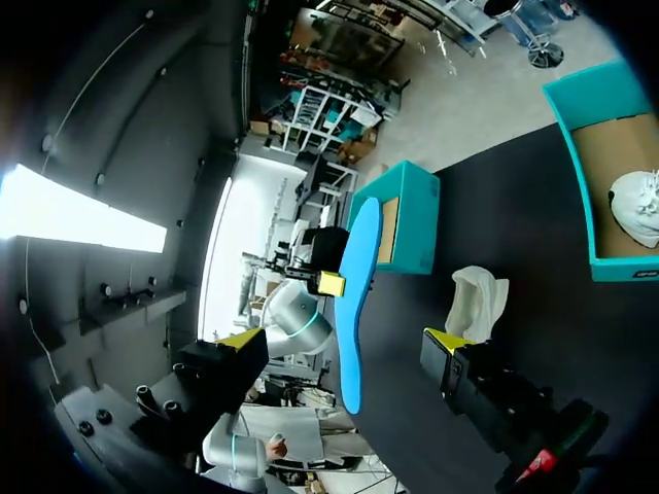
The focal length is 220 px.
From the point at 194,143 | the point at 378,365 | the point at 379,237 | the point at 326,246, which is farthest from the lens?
the point at 194,143

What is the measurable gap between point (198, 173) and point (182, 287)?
265.1 cm

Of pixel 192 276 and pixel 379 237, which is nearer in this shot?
pixel 379 237

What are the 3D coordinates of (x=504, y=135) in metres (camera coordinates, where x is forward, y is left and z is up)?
(1.060, -1.124, 0.839)

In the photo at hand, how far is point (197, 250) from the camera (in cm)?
404.0

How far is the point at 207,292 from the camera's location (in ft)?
13.466

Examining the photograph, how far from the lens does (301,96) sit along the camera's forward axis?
2.604 m

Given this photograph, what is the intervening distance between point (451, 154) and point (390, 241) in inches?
53.88

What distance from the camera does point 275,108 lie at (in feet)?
9.734

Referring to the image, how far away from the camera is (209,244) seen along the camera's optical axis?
4.110 meters

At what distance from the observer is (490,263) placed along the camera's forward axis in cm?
39.3

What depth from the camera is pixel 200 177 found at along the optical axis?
402.7 cm

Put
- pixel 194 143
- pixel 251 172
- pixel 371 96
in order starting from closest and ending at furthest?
pixel 371 96 → pixel 194 143 → pixel 251 172

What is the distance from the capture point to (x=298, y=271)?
31.7cm

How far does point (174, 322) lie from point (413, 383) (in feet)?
17.793

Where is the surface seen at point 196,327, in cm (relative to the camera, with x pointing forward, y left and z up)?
(391.9, 345.9, -172.2)

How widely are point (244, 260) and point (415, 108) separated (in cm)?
266.9

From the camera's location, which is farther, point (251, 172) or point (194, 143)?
point (251, 172)

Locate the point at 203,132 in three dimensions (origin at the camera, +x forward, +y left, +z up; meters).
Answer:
(3.343, 3.041, 2.587)

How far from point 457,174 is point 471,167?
2.01 inches

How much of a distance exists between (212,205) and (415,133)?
14.280 feet

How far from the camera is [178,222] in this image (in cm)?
362.9

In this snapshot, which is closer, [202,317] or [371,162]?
[371,162]
